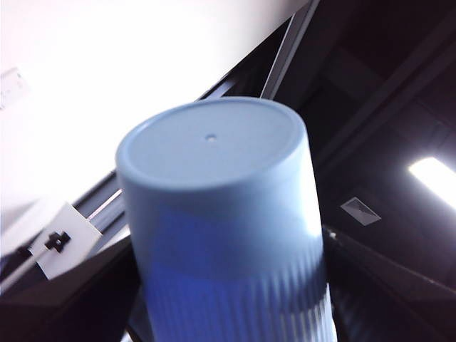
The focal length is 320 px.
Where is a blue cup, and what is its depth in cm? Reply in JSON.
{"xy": [216, 172], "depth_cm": 8.2}
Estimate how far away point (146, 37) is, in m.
1.07
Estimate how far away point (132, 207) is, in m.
0.09
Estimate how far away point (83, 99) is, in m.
1.06
